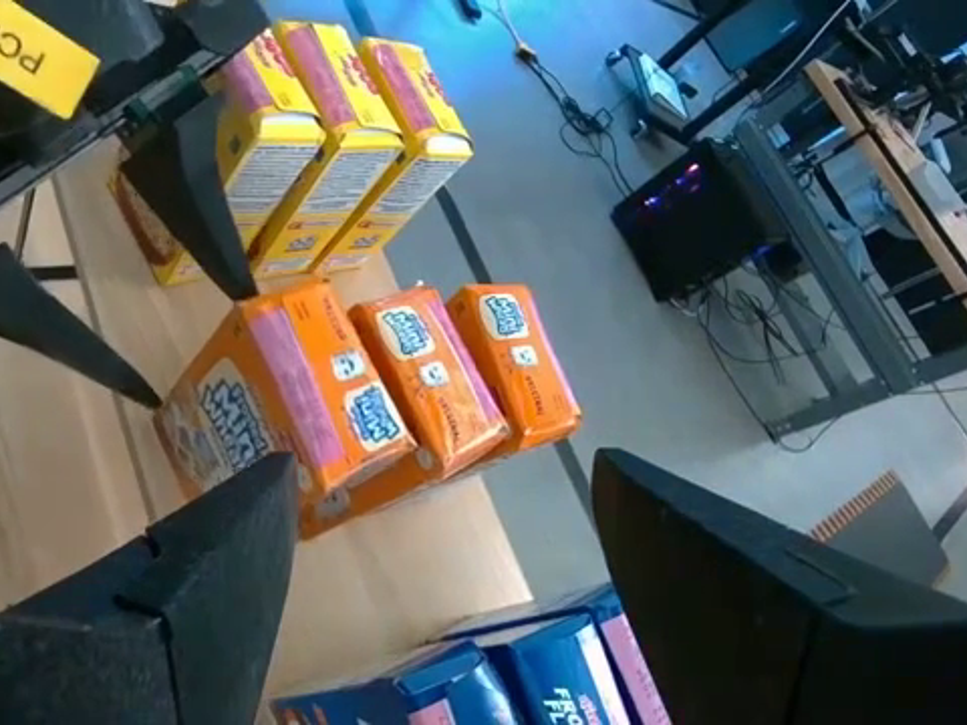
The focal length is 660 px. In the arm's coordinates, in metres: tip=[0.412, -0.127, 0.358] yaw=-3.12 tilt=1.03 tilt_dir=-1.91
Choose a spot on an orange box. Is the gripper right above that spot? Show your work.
Orange box: pixel (279, 391)
Where the gripper would land: (87, 688)
Offset right in the image ≈ 0.002 m
Offset up in the image ≈ 0.065 m
Image right, in the arm's axes = (cos(yaw), sin(yaw)) = (cos(-3.12), sin(-3.12)) = (-1.000, -0.022)
Image up, in the arm's axes = (-sin(yaw), cos(yaw)) = (0.022, -1.000)
Move = offset right * image right + offset up * image up = 0.002 * (-1.000, -0.022) + 0.065 * (0.022, -1.000) = (-0.001, -0.065) m
New position = tip + move = (0.412, -0.127) + (-0.001, -0.065) = (0.411, -0.192) m
Length of the move = sqrt((-0.001)^2 + (-0.065)^2) = 0.065 m
Lined up (within 0.02 m)? 0.065 >= 0.02, so no
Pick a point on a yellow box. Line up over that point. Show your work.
Yellow box: pixel (268, 123)
Where the gripper would land: (87, 688)
Offset right in the image ≈ -0.018 m (as if seen from straight overhead; perspective puts the point's pixel right of the landing spot)
Offset up in the image ≈ 0.178 m
Image right, in the arm's axes = (cos(yaw), sin(yaw)) = (cos(-3.12), sin(-3.12)) = (-1.000, -0.022)
Image up, in the arm's axes = (-sin(yaw), cos(yaw)) = (0.022, -1.000)
Move = offset right * image right + offset up * image up = -0.018 * (-1.000, -0.022) + 0.178 * (0.022, -1.000) = (0.022, -0.178) m
New position = tip + move = (0.412, -0.127) + (0.022, -0.178) = (0.434, -0.305) m
Length of the move = sqrt(0.022^2 + (-0.178)^2) = 0.179 m
Lined up to begin with (within 0.02 m)? 0.179 >= 0.02, so no
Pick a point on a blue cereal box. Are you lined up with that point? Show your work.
Blue cereal box: pixel (434, 687)
Where the gripper would land: (87, 688)
Offset right in the image ≈ 0.062 m
Offset up in the image ≈ -0.020 m
Image right, in the arm's axes = (cos(yaw), sin(yaw)) = (cos(-3.12), sin(-3.12)) = (-1.000, -0.022)
Image up, in the arm's axes = (-sin(yaw), cos(yaw)) = (0.022, -1.000)
Move = offset right * image right + offset up * image up = 0.062 * (-1.000, -0.022) + (-0.020) * (0.022, -1.000) = (-0.062, 0.019) m
New position = tip + move = (0.412, -0.127) + (-0.062, 0.019) = (0.350, -0.108) m
Length of the move = sqrt((-0.062)^2 + 0.019^2) = 0.065 m
Lined up (within 0.02 m)? 0.065 >= 0.02, so no
